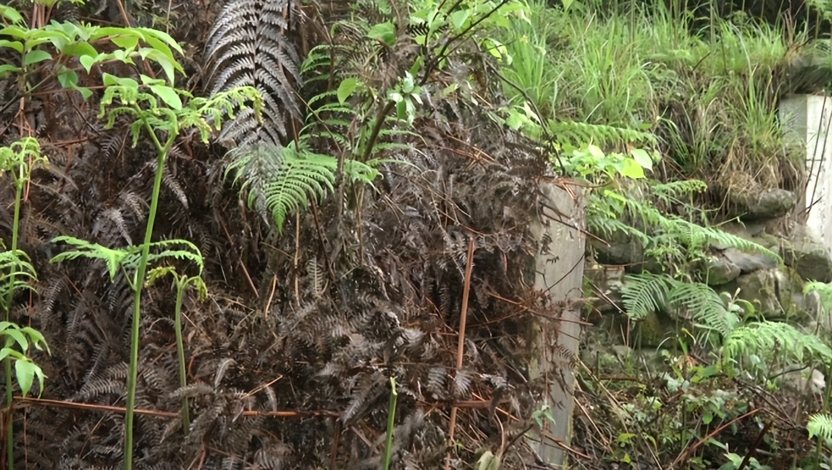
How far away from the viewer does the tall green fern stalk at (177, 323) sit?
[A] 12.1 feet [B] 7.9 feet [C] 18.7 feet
[B]
